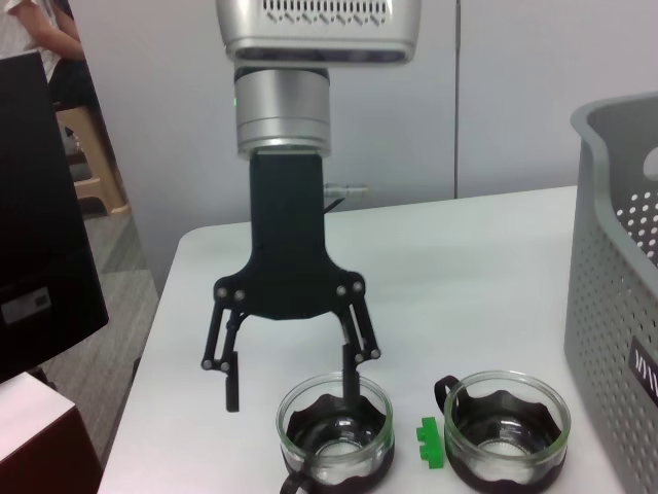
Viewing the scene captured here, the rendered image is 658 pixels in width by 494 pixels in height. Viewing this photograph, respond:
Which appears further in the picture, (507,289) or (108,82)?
(108,82)

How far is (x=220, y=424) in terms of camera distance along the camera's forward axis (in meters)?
0.464

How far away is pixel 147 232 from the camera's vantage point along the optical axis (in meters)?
0.761

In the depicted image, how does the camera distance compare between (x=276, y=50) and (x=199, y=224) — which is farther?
(x=199, y=224)

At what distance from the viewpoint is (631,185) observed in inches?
17.56

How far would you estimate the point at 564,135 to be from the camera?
28.07 inches

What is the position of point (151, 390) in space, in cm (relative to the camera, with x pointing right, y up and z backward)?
(-14.7, -11.2, -50.1)

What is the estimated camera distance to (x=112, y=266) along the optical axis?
6.758 feet

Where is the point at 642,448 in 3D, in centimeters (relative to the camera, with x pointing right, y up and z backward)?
(16.7, -10.8, -34.3)

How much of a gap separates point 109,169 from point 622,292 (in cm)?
223.3

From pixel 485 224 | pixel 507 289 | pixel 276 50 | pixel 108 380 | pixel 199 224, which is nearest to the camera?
pixel 276 50

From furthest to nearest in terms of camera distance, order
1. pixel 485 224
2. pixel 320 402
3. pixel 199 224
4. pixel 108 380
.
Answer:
1. pixel 108 380
2. pixel 199 224
3. pixel 485 224
4. pixel 320 402

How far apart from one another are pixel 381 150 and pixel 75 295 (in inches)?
15.25

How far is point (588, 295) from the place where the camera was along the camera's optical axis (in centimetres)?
40.5

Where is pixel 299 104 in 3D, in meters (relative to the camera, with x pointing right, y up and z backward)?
(-0.018, 0.075, -0.319)

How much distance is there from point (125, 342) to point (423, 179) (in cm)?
127.2

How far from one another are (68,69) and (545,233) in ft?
6.525

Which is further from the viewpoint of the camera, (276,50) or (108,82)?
(108,82)

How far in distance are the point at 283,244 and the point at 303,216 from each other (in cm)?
1.8

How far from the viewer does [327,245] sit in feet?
2.166

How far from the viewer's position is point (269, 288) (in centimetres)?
33.4

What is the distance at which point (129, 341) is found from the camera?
1.751 metres

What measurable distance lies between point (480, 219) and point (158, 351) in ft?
1.167
